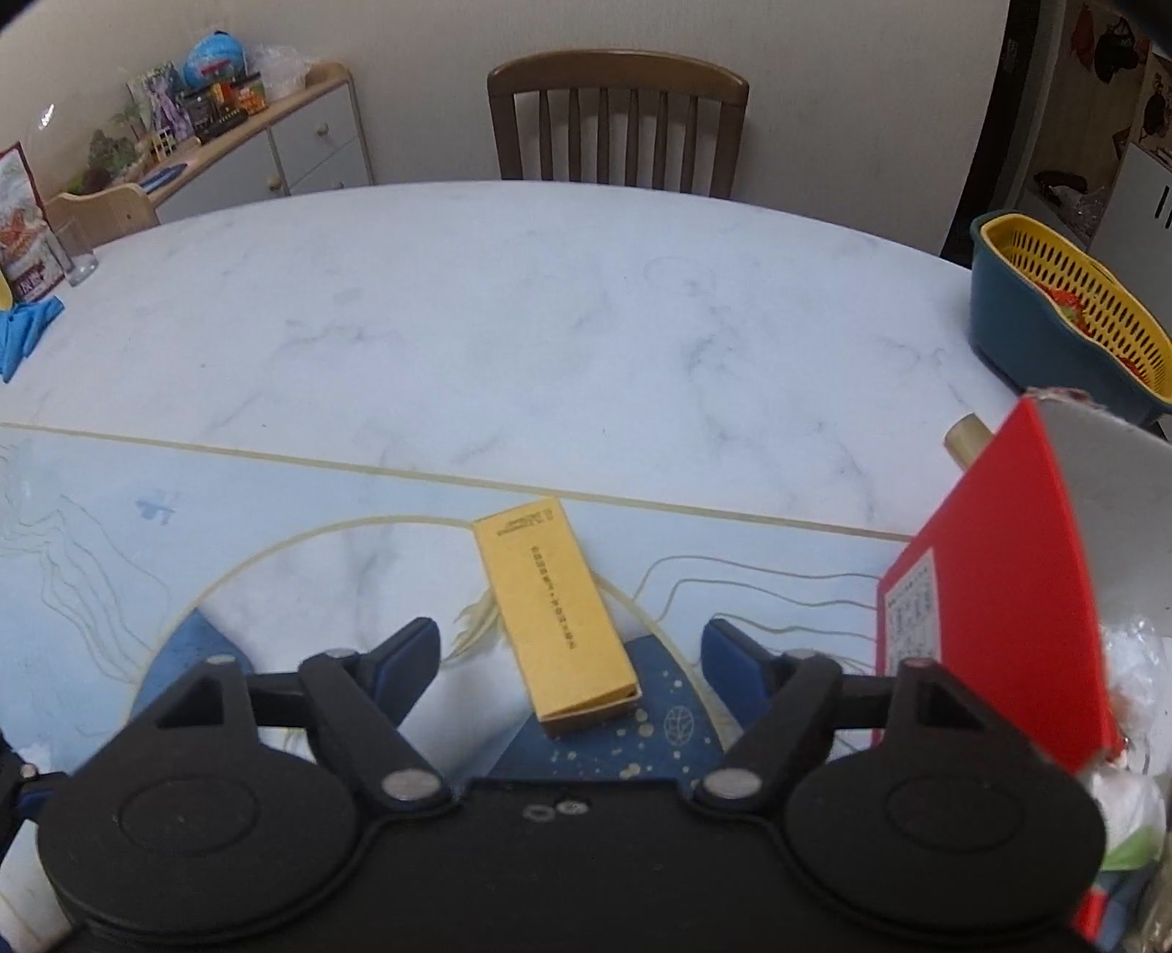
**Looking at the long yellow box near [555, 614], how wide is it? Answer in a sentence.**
It measures about 31 mm.

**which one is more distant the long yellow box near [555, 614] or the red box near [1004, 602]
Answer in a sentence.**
That would be the long yellow box.

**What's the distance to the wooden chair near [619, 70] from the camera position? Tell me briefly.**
Looks like 723 mm.

